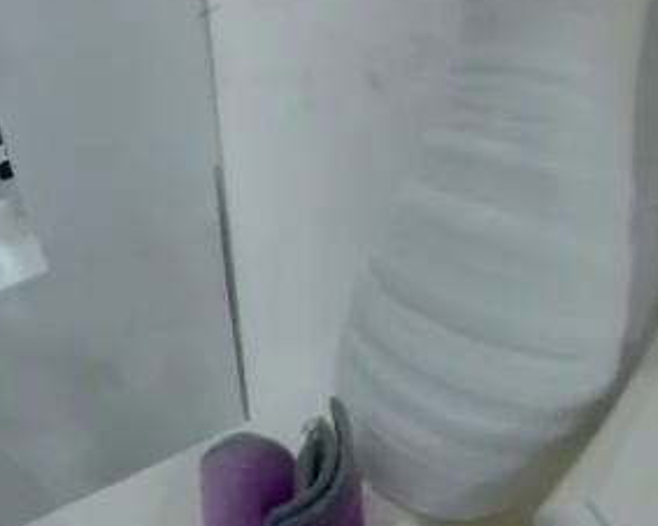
- nearer to lens (the spot at (294,68) / the spot at (105,473)): the spot at (294,68)
- range to the spot at (419,371): 99 mm
- distance to the spot at (159,287) minus distance to the spot at (375,178): 195 mm
- farther from camera (the spot at (319,471) vs the spot at (298,294)): the spot at (298,294)
